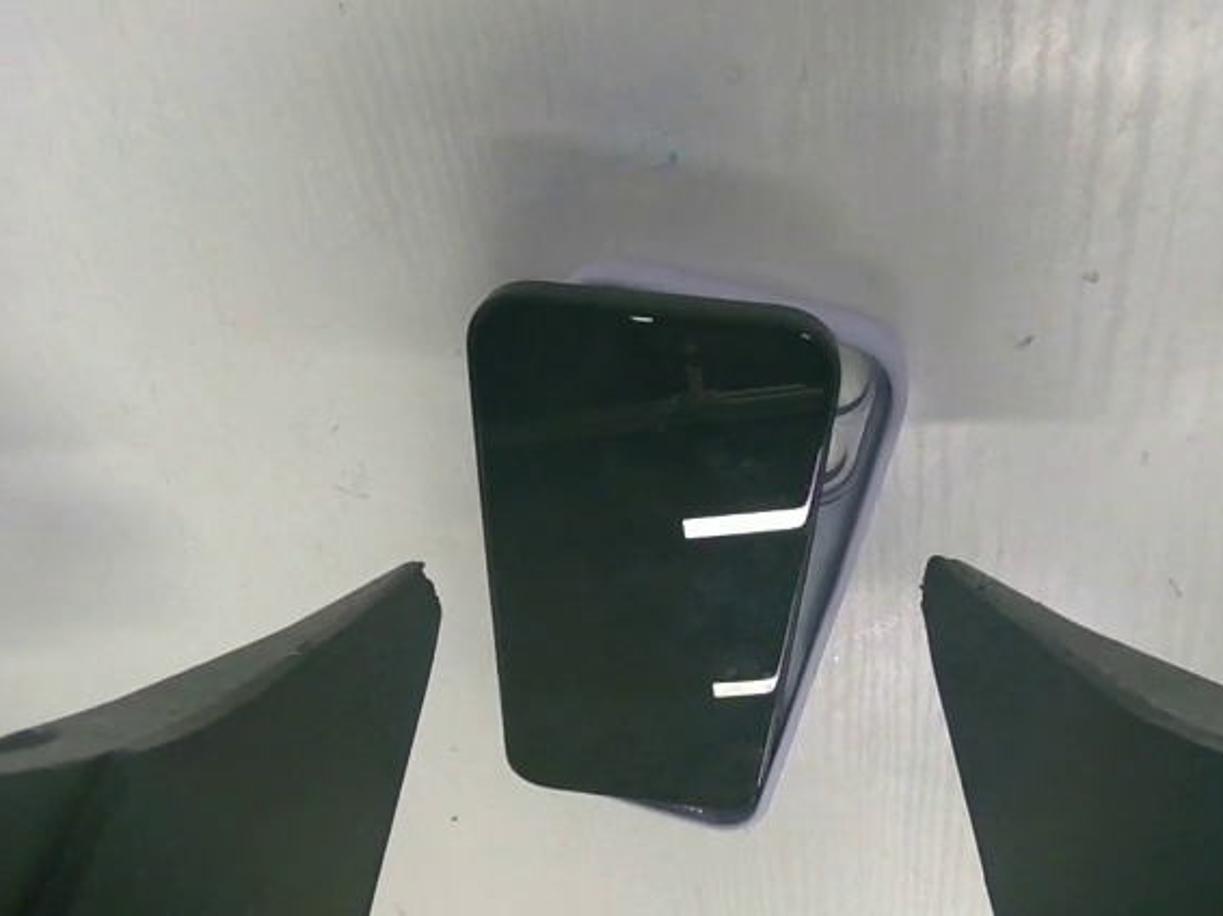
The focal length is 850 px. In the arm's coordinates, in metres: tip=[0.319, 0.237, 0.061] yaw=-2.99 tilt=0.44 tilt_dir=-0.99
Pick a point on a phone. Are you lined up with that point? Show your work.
Phone: pixel (653, 424)
Going straight down, the gripper lands at: (710, 494)
Gap right in the image ≈ -0.012 m
Gap up in the image ≈ 0.016 m
Image right, in the arm's axes = (cos(yaw), sin(yaw)) = (cos(-2.99), sin(-2.99)) = (-0.989, -0.151)
Image up, in the arm's axes = (-sin(yaw), cos(yaw)) = (0.151, -0.989)
Move = gap right × image right + gap up × image up = -0.012 × (-0.989, -0.151) + 0.016 × (0.151, -0.989) = (0.014, -0.014) m
New position = tip + move = (0.319, 0.237) + (0.014, -0.014) = (0.333, 0.223) m
Distance to move = √(0.014² + (-0.014)²) = 0.01980 m
Lined up (within 0.02 m)? 0.01980 < 0.02, so yes
